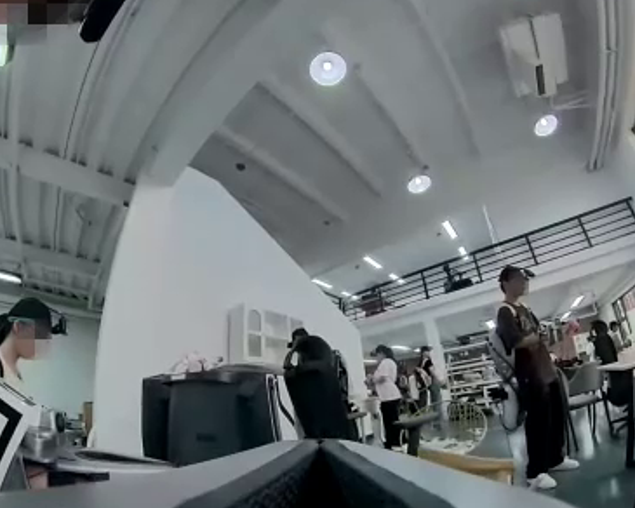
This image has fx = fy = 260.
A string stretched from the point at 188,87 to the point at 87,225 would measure 204.2 cm.
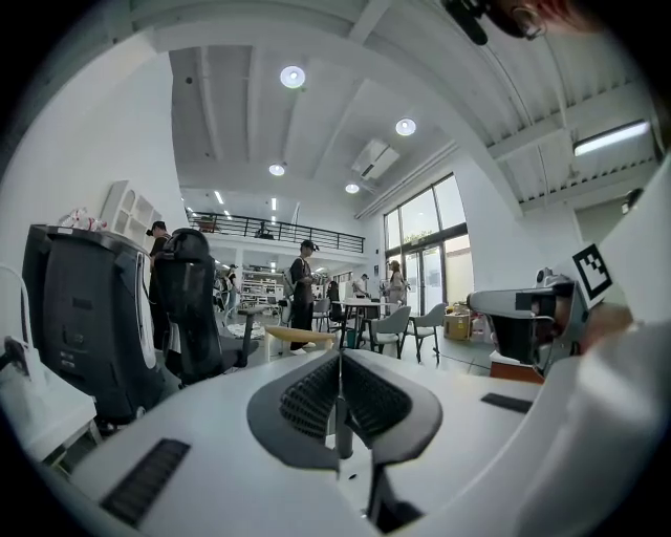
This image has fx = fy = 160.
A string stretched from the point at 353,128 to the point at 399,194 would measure 293.0 cm.
